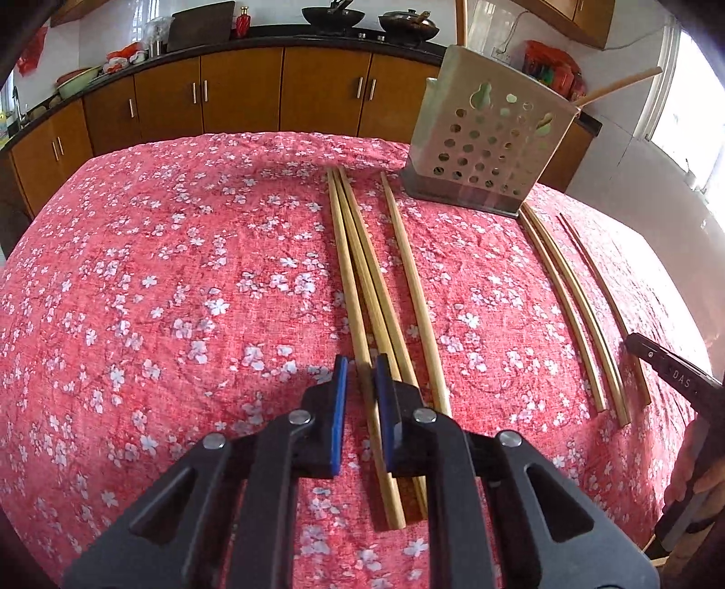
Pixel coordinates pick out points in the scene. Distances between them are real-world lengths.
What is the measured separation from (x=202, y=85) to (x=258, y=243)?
1.310 metres

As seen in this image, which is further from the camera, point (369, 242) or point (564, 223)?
point (564, 223)

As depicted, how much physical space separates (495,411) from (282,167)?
0.872 ft

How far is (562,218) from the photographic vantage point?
310 millimetres

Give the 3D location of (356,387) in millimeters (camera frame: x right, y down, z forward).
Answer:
(-2, 44, 129)

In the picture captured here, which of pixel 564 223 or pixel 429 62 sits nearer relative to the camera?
pixel 564 223

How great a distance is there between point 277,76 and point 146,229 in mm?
1194

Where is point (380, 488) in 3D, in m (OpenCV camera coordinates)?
(0.008, 0.084, 0.100)

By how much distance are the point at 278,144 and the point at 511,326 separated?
0.969 ft

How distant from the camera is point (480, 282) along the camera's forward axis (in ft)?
0.620

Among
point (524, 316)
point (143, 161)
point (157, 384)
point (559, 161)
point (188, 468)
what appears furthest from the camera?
point (559, 161)

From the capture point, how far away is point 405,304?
16.6 centimetres

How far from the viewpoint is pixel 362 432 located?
0.116 meters

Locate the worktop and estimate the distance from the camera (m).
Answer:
(181, 295), 0.141 m

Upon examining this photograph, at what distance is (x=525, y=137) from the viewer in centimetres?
18.6

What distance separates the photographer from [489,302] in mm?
178

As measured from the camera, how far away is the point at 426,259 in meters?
0.194

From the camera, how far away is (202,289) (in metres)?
0.146
